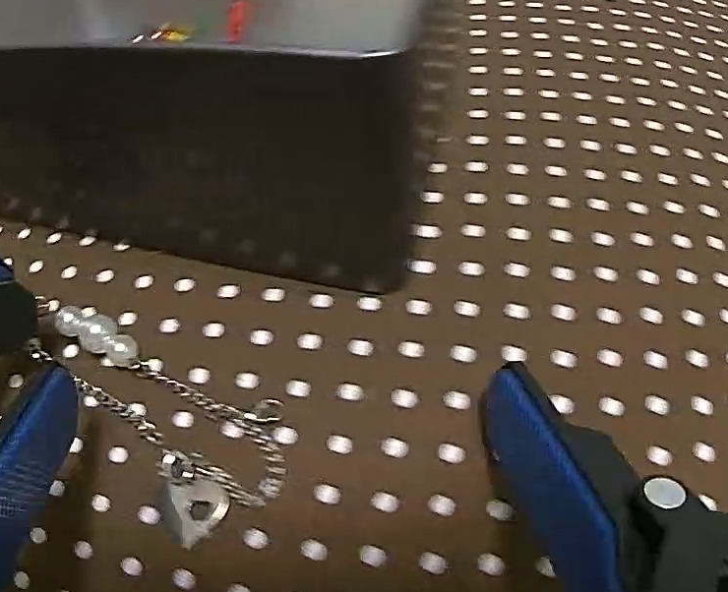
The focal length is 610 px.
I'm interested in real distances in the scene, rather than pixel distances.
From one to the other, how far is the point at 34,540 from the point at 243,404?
59 mm

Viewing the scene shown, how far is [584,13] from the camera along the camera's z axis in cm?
21.5

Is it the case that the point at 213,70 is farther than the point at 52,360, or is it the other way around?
the point at 52,360

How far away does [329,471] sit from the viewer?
0.12 m

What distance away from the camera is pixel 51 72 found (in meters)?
0.11

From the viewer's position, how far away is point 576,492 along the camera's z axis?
0.08 m

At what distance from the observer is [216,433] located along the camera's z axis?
13.1 centimetres

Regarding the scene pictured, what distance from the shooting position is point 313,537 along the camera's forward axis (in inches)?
4.63

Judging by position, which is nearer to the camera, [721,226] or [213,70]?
[213,70]

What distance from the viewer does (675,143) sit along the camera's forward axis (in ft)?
0.57

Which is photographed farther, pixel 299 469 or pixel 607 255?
pixel 607 255

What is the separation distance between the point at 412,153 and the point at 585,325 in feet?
0.21

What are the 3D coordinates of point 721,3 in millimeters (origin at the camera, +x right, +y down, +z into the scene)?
(174, -126, 225)

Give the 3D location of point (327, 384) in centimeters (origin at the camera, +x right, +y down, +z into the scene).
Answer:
(-0.8, 2.0, 13.7)

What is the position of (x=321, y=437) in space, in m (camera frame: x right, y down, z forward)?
(-0.009, 0.031, 0.130)

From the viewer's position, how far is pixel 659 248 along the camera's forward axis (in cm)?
15.3

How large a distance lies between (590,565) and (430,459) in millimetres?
55

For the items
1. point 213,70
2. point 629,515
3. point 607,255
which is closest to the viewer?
point 629,515

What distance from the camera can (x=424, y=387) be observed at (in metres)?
0.14

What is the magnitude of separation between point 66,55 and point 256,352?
0.08m

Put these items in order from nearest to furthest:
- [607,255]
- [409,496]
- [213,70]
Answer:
1. [213,70]
2. [409,496]
3. [607,255]

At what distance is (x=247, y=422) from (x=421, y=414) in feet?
0.12
